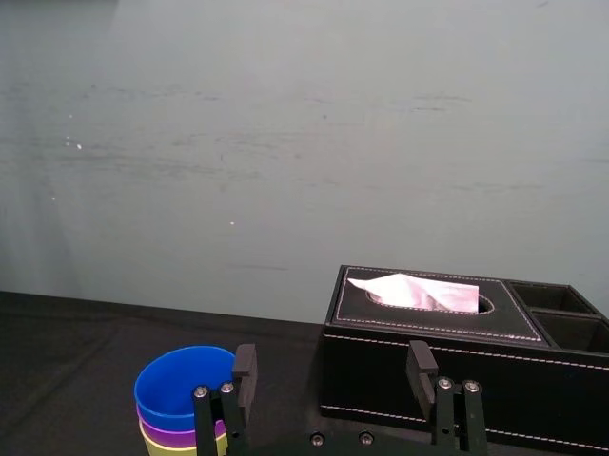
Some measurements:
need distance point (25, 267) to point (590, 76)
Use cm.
117.1 centimetres

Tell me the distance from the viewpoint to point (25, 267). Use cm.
86.7 centimetres

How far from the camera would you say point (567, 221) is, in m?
0.626 metres

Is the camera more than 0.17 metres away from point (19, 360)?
Yep

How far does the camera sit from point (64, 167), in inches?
30.1 inches

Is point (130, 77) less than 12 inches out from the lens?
Nope

